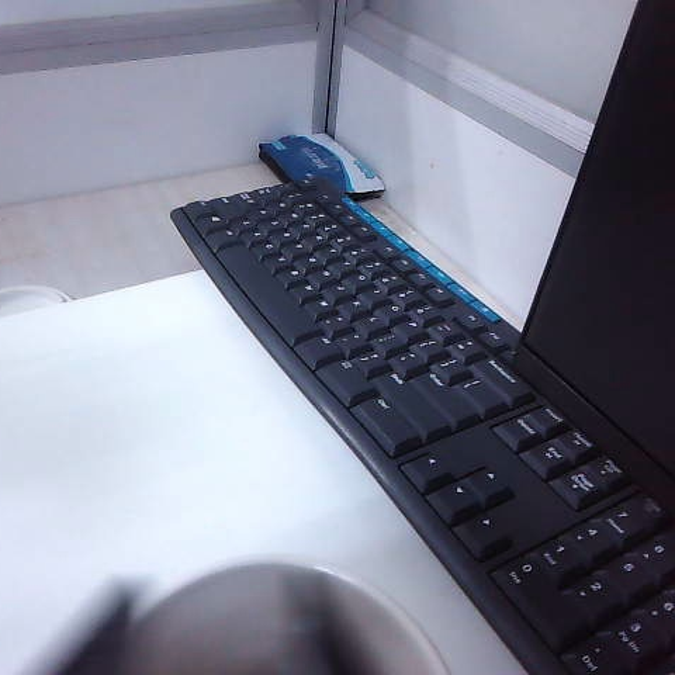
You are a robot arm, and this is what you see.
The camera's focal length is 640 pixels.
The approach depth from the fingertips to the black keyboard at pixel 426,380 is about 23.0 cm.
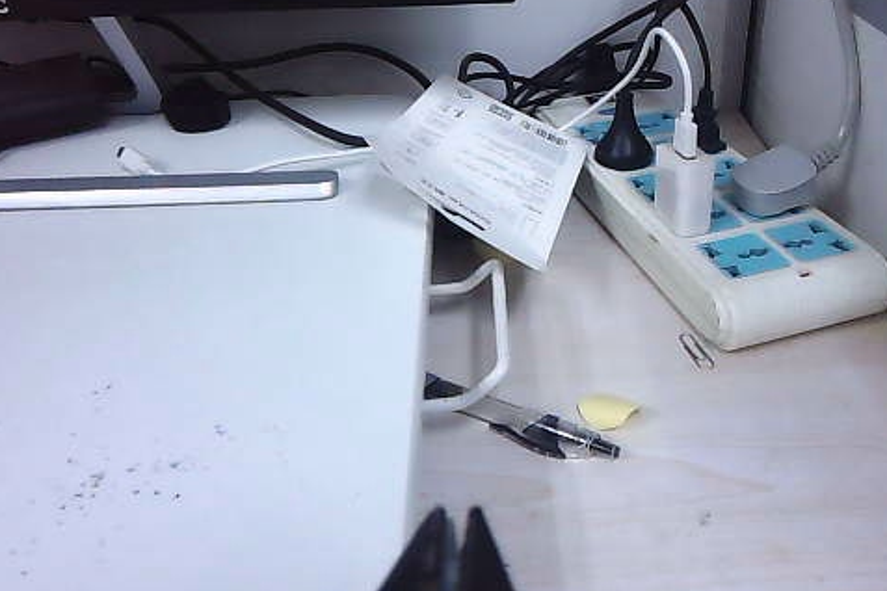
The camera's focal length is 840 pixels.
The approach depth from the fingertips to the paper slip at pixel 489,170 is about 33.5 cm.
